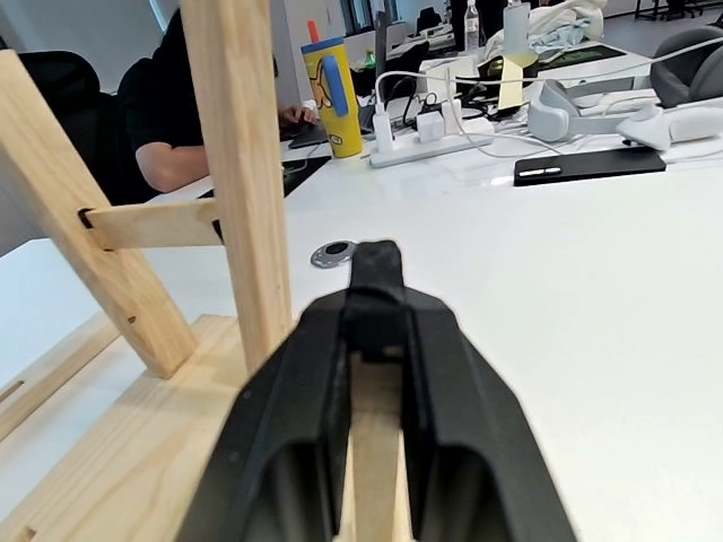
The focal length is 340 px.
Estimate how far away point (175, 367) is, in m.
0.259
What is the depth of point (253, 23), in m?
0.131
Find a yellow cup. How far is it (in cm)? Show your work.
Pixel: (324, 57)
Opposite edges: (317, 103), (354, 94)
Span in the image = √((354 − 317)² + (103 − 94)²) = 38 px
Real span ≈ 7.6 cm
Distance from the camera = focal length × real span / span in the image = 340 × 7.6 / 38 = 68.0 cm
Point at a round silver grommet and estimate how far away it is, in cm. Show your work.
Pixel: (337, 253)
Opposite edges: (313, 264), (355, 244)
Span in the image = √((355 − 313)² + (264 − 244)²) = 47 px
Real span ≈ 5.6 cm
Distance from the camera = focal length × real span / span in the image = 340 × 5.6 / 47 = 40.5 cm
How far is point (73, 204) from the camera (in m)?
0.211
